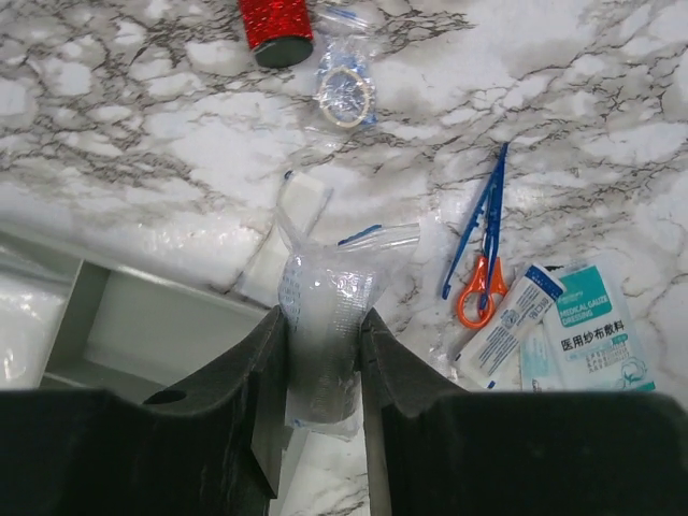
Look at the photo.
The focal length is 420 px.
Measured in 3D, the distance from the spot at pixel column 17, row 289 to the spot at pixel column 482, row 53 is 31.3 centimeters.
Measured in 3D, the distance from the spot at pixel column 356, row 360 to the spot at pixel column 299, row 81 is 19.9 centimeters.
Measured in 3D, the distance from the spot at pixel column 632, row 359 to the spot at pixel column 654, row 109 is 16.9 centimeters.
